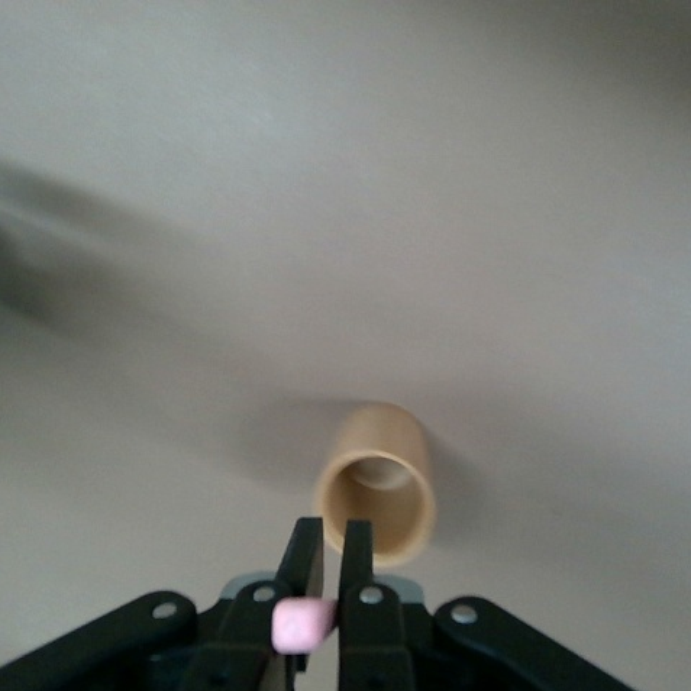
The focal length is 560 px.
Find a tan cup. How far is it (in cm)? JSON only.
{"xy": [375, 500], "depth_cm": 46.8}
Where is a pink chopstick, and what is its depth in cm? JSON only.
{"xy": [302, 625], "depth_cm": 10.8}
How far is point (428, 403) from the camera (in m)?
0.489
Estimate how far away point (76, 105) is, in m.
0.456
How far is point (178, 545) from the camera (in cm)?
52.1
